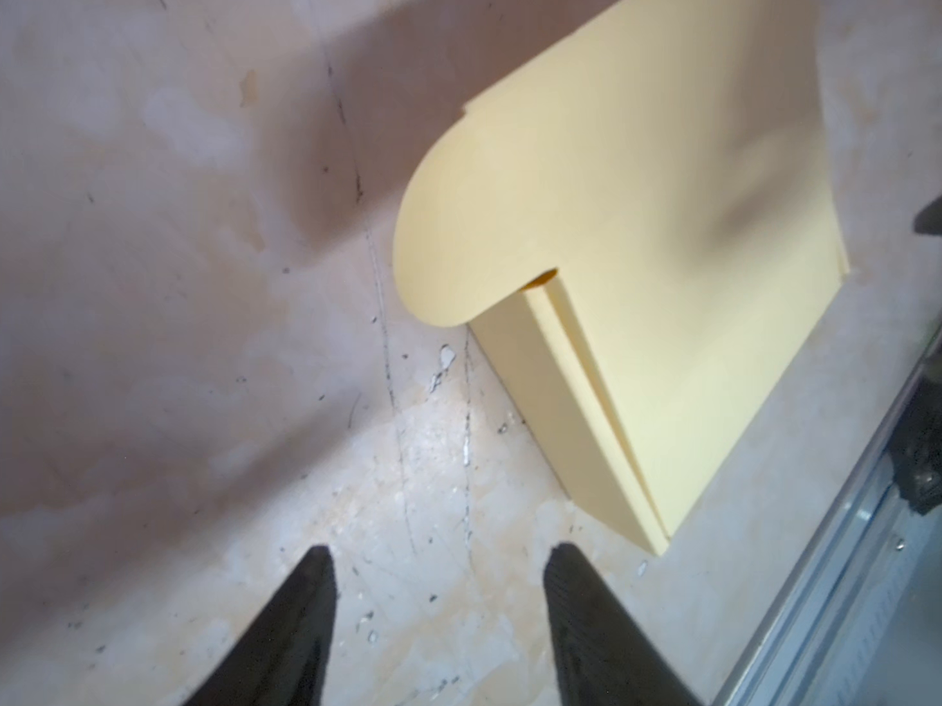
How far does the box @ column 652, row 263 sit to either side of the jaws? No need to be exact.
My estimate is 0.06 m right.
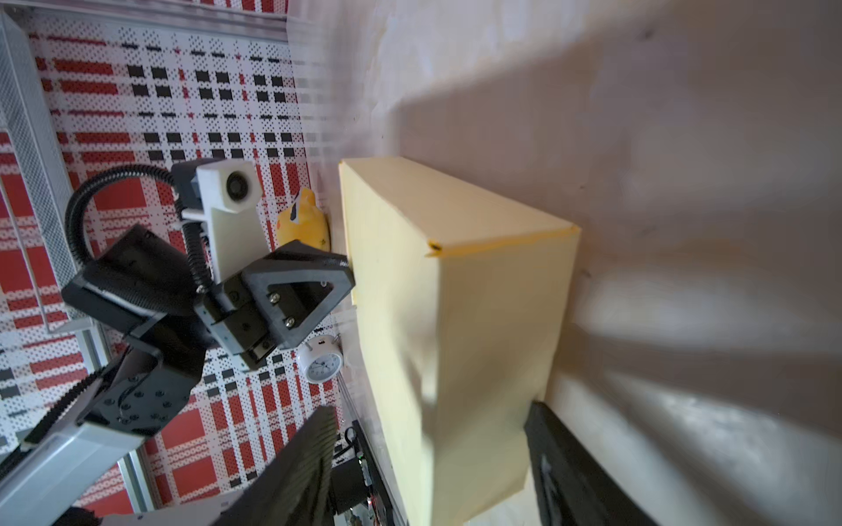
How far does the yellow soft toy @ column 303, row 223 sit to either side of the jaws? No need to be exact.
My estimate is 0.19 m left.
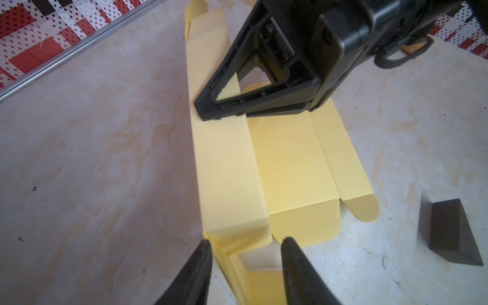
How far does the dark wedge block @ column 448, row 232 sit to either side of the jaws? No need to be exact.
My estimate is 0.23 m right.
